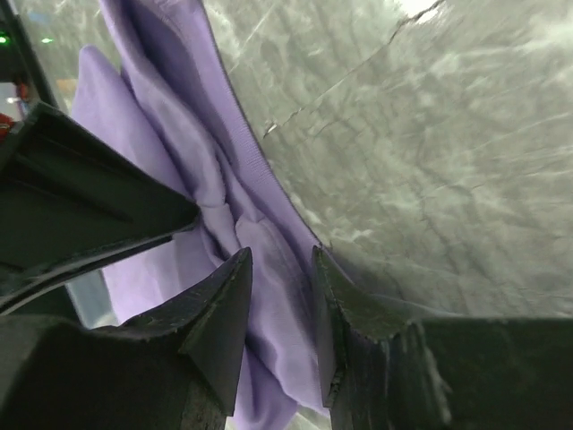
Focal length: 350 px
Estimate the distance from the camera to the lavender t-shirt seen at <179, 134>. [centimeters] Round it. Digits only.
Answer:
18
How much further from the camera does point <107, 251> appear to be than point <455, 219>, in centimeters? Round it. Digits only.
Answer:
4
Is point <442, 47> in front of point <238, 34>, as seen from the camera?
Answer:
yes
